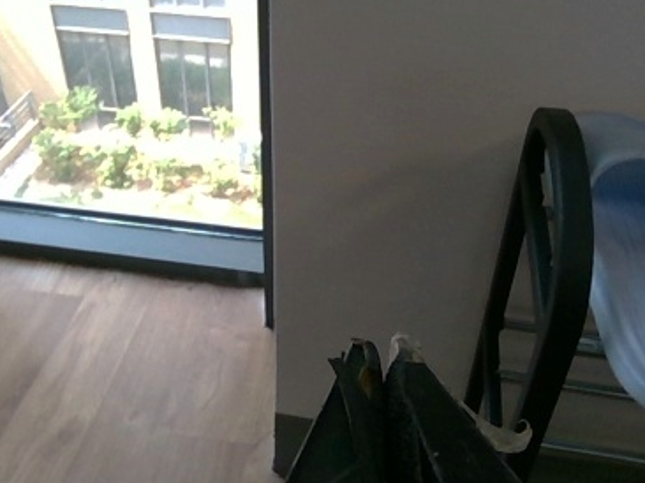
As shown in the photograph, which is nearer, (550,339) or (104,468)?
(550,339)

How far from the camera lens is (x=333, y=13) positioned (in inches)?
18.84

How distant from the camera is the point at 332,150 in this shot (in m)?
0.549

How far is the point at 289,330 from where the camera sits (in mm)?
679

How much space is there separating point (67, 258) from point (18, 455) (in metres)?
0.396

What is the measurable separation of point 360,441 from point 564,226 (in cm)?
30.3

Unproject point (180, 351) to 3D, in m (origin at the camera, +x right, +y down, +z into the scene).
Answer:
(-0.207, 0.160, 1.034)

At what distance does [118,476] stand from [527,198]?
2.120ft

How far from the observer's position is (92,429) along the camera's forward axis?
919mm

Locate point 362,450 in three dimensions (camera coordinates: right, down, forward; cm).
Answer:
(0.4, 2.2, 7.5)

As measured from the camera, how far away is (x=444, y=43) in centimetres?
47.8

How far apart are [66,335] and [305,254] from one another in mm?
590

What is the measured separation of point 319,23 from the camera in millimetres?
485

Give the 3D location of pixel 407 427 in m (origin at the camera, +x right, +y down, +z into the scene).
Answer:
(0.010, 0.021, 0.080)

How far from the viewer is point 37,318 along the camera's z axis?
108.5cm

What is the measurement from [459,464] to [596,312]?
0.313 m

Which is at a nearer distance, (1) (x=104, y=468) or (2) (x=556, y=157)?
(2) (x=556, y=157)

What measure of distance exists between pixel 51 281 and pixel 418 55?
0.867 m

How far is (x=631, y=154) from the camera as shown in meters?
0.391

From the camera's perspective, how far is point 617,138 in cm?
41.4
